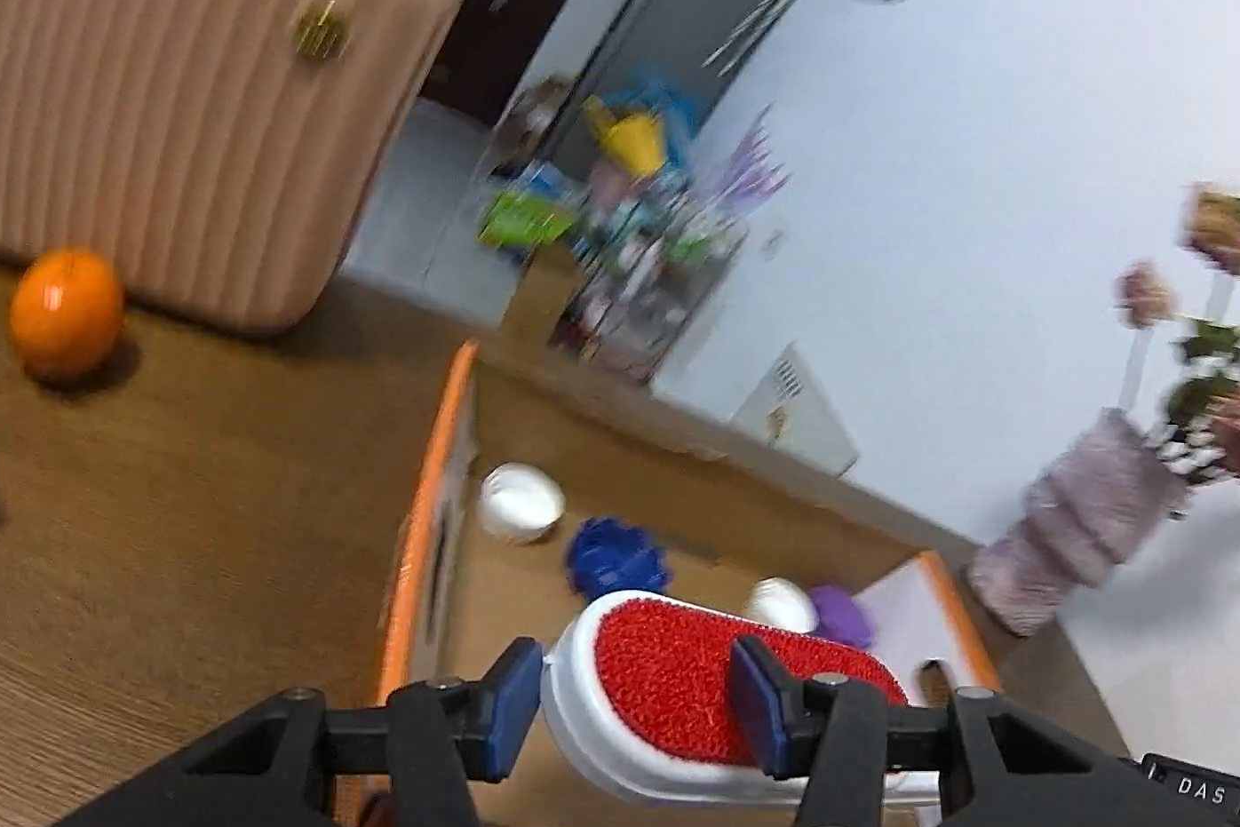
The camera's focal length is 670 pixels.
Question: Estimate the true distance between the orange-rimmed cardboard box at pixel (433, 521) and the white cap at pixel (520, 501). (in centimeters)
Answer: ~11.1 centimeters

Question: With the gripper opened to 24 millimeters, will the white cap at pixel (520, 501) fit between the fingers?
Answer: no

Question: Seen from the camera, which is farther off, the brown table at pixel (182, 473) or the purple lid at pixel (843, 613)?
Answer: the purple lid

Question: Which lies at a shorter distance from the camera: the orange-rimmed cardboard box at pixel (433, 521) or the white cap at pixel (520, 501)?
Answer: the orange-rimmed cardboard box

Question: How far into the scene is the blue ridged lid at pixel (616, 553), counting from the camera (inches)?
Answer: ~13.3 inches

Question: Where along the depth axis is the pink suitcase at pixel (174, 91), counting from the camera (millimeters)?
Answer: ~212 millimeters

